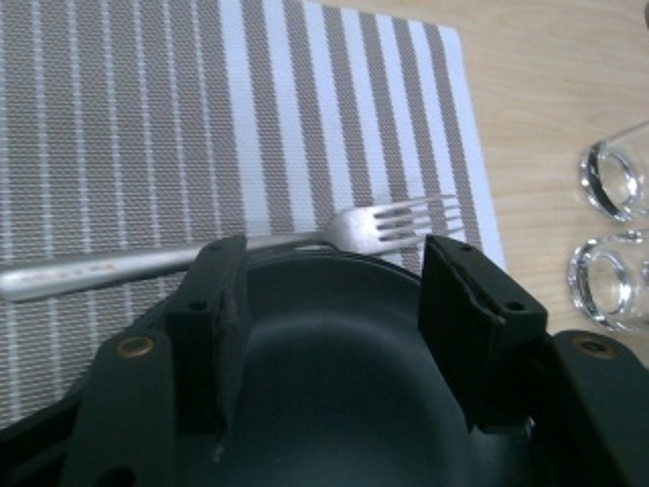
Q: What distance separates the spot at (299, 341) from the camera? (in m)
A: 0.183m.
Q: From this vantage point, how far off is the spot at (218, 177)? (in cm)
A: 19.0cm.
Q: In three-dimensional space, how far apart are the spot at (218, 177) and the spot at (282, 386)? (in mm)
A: 93mm.
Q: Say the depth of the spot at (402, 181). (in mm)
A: 237mm.
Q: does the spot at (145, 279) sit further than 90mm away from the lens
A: Yes.
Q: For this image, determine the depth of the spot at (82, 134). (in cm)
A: 16.7cm.
